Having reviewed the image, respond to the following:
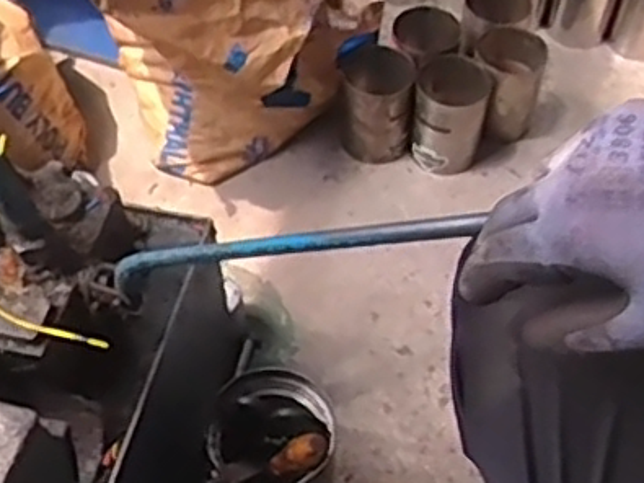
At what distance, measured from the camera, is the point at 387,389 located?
1027 millimetres

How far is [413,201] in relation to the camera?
1.166 meters

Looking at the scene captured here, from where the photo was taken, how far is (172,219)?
2.778ft

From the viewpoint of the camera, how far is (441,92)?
1191 mm

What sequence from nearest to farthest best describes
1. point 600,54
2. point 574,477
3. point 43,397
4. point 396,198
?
point 574,477
point 43,397
point 396,198
point 600,54

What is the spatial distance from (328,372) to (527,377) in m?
0.536

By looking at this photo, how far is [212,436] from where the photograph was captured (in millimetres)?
824

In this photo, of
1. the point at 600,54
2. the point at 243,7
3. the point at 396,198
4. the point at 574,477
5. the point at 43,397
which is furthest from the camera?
the point at 600,54

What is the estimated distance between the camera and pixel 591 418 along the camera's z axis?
503 millimetres

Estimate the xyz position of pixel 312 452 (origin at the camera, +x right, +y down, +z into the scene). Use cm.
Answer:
(-0.9, 18.7, 80.6)

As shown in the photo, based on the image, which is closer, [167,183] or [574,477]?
[574,477]

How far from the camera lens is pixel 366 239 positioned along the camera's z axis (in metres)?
0.516

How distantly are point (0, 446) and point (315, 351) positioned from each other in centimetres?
56.2

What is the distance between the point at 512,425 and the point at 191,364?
49.9 centimetres

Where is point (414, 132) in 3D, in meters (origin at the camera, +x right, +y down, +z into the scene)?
(0.120, -0.140, 1.181)

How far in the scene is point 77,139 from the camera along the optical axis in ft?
3.892

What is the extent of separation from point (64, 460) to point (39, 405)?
0.087 metres

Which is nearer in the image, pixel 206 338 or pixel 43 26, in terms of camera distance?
pixel 206 338

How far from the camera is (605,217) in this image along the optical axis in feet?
1.189

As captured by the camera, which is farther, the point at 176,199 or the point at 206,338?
the point at 176,199

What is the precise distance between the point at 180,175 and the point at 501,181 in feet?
1.389

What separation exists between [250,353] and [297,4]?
1.357 feet

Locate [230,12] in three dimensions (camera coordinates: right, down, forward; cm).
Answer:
(-9.8, -24.6, 97.8)
